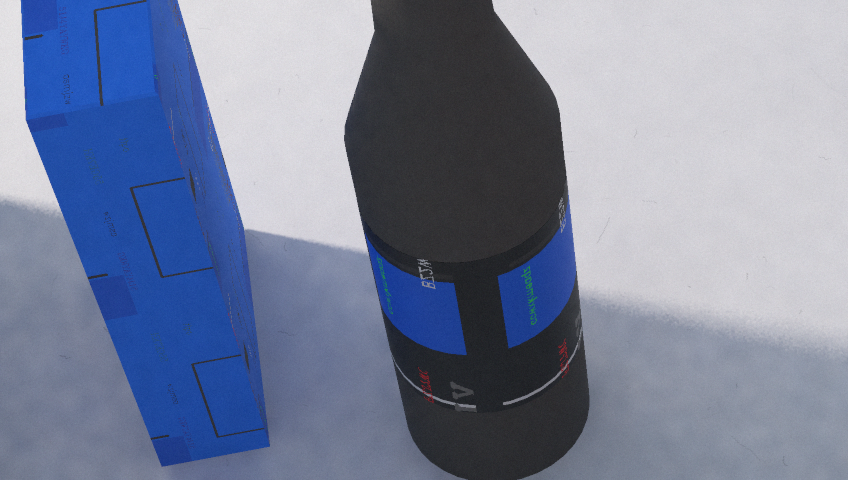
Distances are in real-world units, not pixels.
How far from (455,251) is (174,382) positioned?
12.2 centimetres

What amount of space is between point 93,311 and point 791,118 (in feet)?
0.828

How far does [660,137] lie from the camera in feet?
2.565

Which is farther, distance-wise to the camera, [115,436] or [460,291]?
[115,436]

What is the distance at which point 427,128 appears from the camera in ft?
1.908

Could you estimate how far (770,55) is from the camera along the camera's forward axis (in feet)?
2.622

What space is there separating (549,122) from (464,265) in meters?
0.046

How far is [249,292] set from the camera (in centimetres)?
75.1

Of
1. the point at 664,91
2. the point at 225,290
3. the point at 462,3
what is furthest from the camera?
the point at 664,91

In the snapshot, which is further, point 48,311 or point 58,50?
point 48,311

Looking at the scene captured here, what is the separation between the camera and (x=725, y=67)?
798mm

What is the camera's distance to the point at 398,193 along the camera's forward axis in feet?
1.957

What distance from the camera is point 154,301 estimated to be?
653 millimetres

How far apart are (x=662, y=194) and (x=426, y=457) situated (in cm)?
13.0

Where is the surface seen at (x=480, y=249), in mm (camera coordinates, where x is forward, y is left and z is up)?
(609, -15, -3)

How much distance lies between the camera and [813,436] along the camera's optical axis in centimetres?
69.9

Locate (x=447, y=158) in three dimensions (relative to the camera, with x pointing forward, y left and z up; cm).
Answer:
(58.6, -0.6, 2.1)

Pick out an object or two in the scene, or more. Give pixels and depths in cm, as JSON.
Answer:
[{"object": "box", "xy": [149, 214], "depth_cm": 62.2}]
